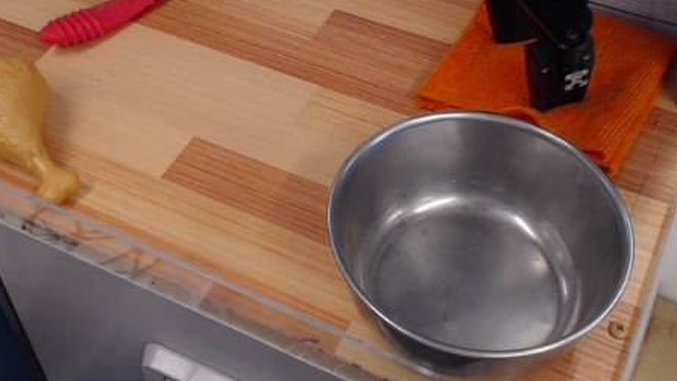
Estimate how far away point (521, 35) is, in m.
0.51
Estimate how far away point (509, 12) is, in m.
0.49
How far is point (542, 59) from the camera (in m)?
0.43
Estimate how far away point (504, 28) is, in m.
0.50
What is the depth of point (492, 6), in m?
0.49
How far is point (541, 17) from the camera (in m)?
0.42
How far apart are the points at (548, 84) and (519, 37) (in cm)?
7.4
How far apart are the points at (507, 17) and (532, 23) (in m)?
0.04
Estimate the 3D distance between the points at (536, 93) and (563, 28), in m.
0.04
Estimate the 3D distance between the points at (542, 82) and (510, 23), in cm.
7.1
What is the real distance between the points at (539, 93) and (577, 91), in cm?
2.6
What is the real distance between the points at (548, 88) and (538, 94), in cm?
1.0
